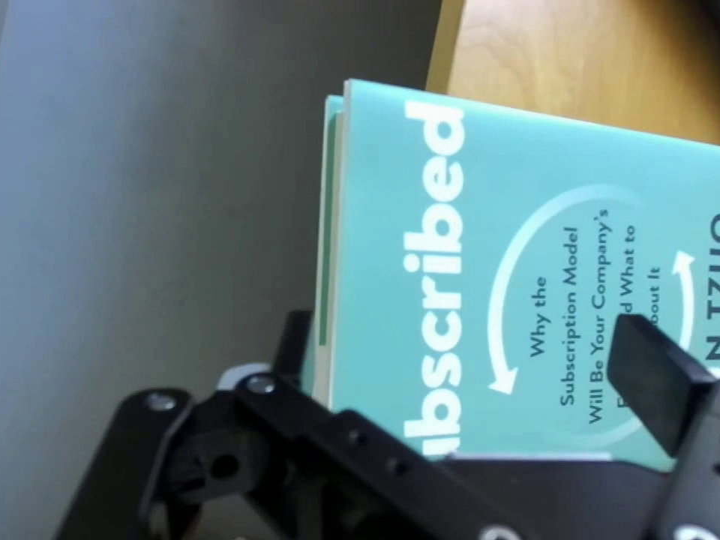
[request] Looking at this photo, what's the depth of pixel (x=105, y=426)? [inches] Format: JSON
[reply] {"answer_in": 16.0}
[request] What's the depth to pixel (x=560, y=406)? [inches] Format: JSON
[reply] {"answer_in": 9.2}
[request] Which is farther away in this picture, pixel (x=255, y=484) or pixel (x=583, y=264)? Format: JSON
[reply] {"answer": "pixel (x=583, y=264)"}
